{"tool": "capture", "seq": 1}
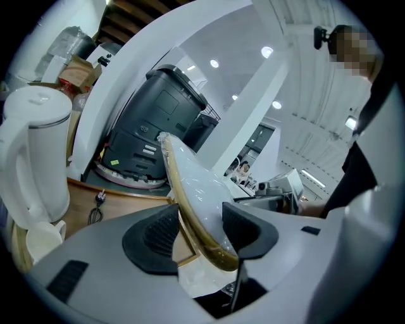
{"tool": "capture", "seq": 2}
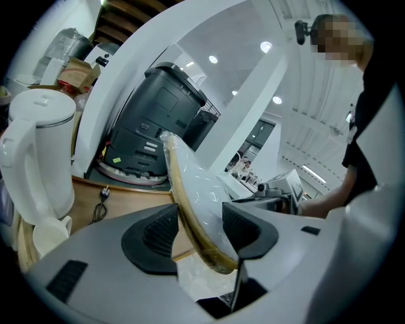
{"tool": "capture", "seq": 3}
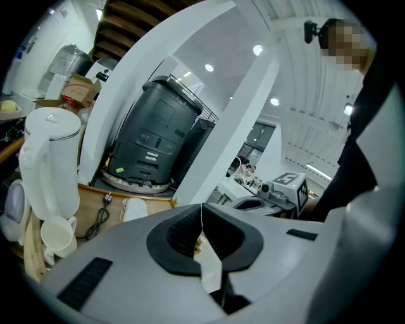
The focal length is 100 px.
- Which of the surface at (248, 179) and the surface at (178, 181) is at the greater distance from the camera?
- It would be the surface at (248, 179).
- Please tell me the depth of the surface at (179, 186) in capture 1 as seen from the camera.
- About 0.101 m.
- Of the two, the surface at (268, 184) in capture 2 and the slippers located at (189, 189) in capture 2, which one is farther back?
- the surface at (268, 184) in capture 2
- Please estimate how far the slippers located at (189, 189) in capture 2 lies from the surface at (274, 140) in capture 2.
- Straight line: 6.465 m.
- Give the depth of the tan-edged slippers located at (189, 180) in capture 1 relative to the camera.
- It's about 0.109 m away.
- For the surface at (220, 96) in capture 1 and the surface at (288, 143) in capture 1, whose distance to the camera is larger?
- The surface at (220, 96) in capture 1 is the more distant one.
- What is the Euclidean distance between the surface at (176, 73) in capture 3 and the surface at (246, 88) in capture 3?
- roughly 5.467 m
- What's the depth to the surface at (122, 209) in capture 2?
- That's 0.241 m.
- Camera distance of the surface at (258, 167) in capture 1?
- Approximately 4.988 m.
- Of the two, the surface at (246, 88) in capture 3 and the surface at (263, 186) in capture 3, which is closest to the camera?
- The surface at (263, 186) in capture 3 is closer.
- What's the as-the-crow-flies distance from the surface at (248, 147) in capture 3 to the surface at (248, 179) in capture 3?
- Estimated: 3.653 m.
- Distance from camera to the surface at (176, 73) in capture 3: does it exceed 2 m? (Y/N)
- Y
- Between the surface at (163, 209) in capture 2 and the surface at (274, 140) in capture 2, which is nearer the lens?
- The surface at (163, 209) in capture 2, I think.
